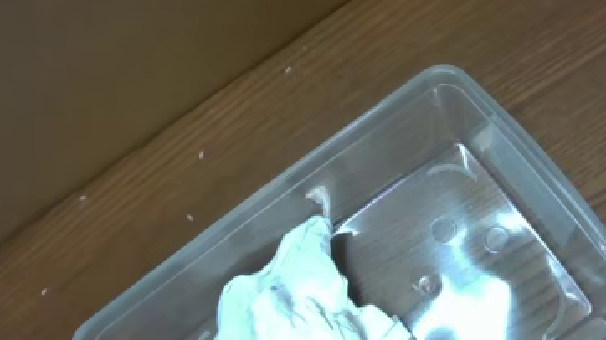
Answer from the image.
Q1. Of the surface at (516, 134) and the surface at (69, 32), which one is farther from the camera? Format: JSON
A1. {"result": "surface at (69, 32)"}

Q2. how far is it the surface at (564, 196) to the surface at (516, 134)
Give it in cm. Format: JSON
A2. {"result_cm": 4.6}

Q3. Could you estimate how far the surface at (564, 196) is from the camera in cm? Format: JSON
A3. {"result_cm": 27.9}

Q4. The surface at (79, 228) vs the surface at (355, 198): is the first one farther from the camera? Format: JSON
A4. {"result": true}

